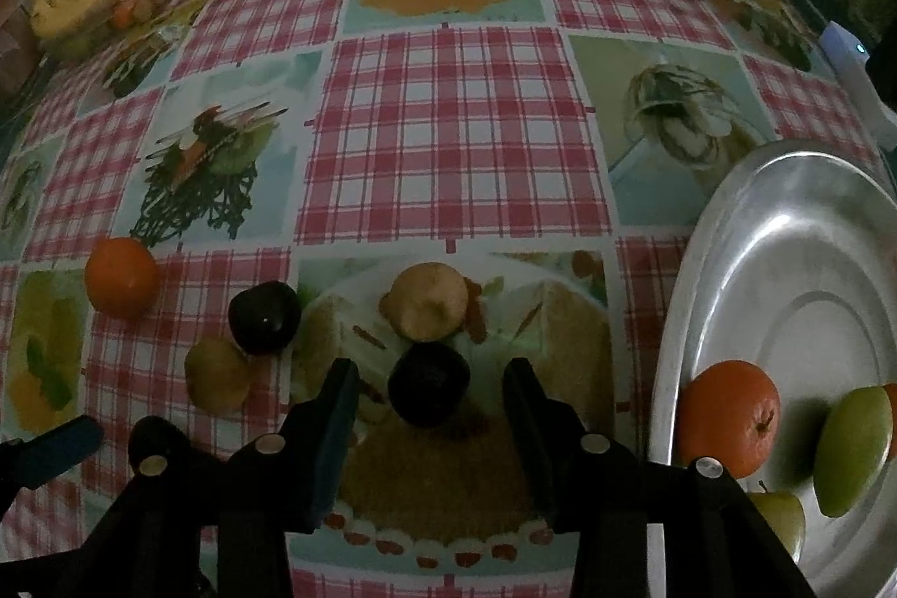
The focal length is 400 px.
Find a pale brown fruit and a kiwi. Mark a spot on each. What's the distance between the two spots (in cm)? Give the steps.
Pale brown fruit: pixel (426, 302), depth ≈ 11.9 cm
Kiwi: pixel (219, 373), depth ≈ 11.8 cm
Gap across the image ≈ 7.5 cm
Depth gap = 11.9 - 11.8 = 0.1 cm
Distance = √(gap across the image² + depth gap²) = √(7.5² + 0.1²) = 7.5 cm
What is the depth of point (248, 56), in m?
0.20
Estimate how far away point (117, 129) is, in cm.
20.3
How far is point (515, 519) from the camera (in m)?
0.11
